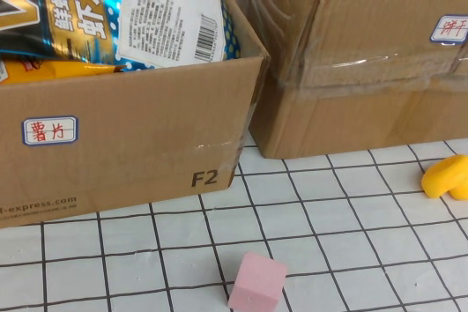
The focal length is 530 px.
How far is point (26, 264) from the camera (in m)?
0.43
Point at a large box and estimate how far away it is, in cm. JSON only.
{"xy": [368, 74], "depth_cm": 45.9}
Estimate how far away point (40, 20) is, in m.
0.34
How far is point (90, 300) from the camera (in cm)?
41.2
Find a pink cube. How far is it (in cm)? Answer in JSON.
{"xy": [258, 284], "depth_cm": 39.7}
